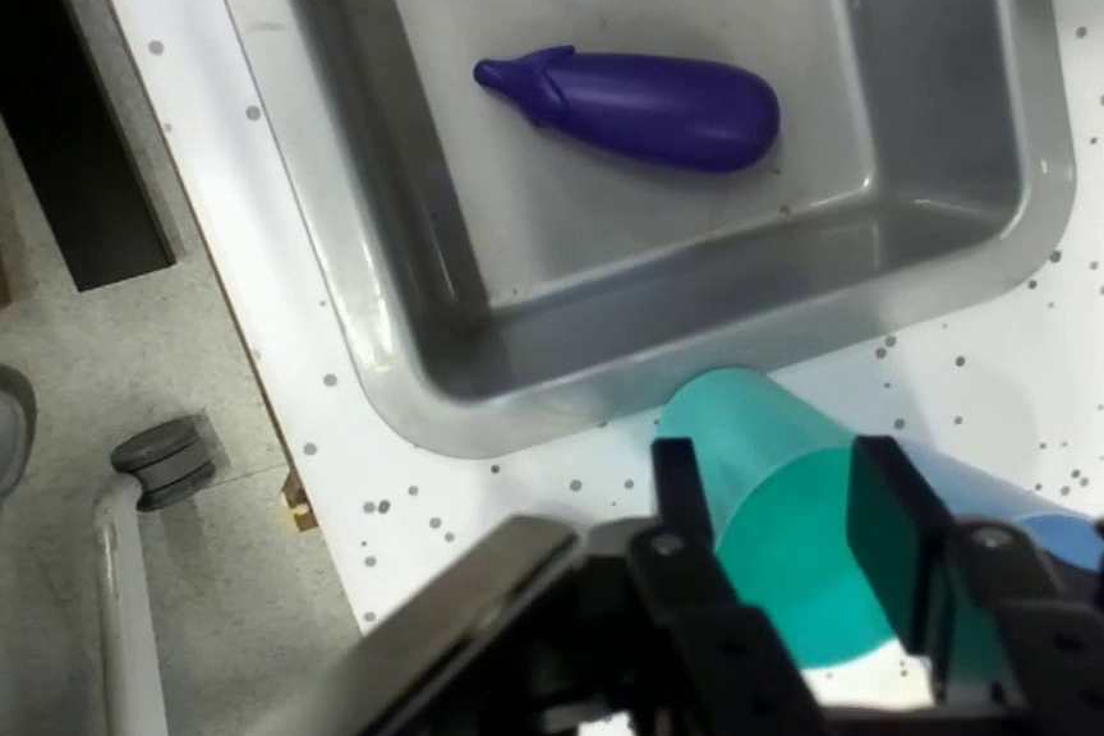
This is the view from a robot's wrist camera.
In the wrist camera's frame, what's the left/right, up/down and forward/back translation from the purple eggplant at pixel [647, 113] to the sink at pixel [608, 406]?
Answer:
1.0 cm left, 7.9 cm down, 3.0 cm back
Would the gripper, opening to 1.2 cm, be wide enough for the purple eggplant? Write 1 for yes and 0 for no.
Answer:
0
